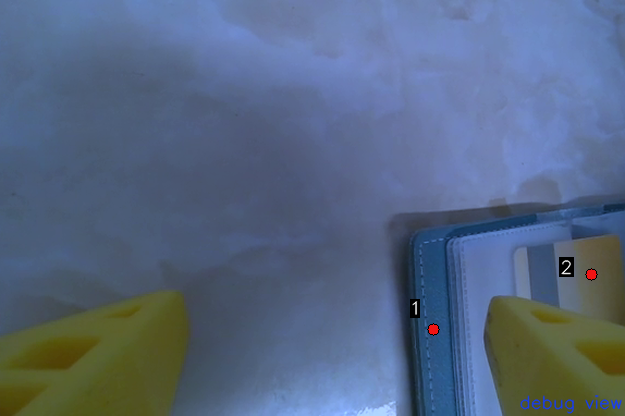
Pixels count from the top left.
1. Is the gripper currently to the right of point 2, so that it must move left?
no
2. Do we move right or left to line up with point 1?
right
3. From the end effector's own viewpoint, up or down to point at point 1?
down
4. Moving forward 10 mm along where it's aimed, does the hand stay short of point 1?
yes
